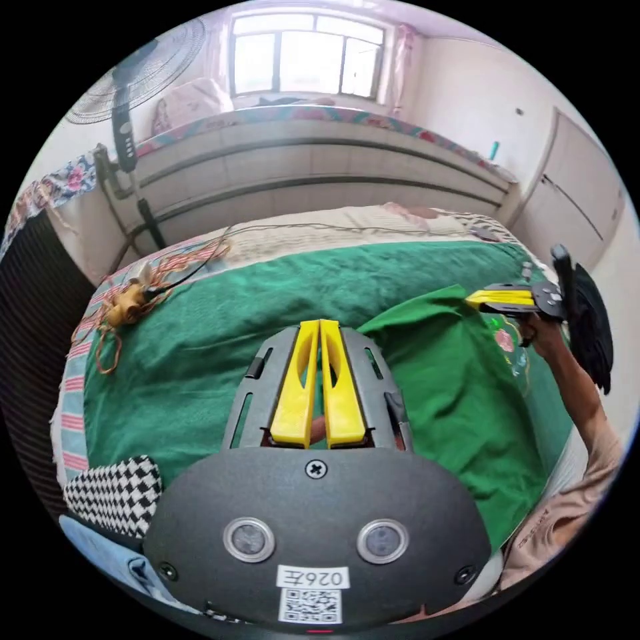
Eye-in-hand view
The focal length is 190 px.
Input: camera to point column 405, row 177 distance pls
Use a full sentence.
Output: Point column 405, row 177 lies at roughly 105.1 cm from the camera.
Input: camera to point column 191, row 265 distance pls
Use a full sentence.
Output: Point column 191, row 265 lies at roughly 38.8 cm from the camera.
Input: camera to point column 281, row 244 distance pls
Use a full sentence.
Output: Point column 281, row 244 lies at roughly 44.5 cm from the camera.
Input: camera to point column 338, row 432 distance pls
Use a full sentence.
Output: Point column 338, row 432 lies at roughly 6.3 cm from the camera.
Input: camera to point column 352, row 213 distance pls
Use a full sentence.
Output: Point column 352, row 213 lies at roughly 55.3 cm from the camera.
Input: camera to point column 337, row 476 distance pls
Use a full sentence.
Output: Point column 337, row 476 lies at roughly 4.3 cm from the camera.
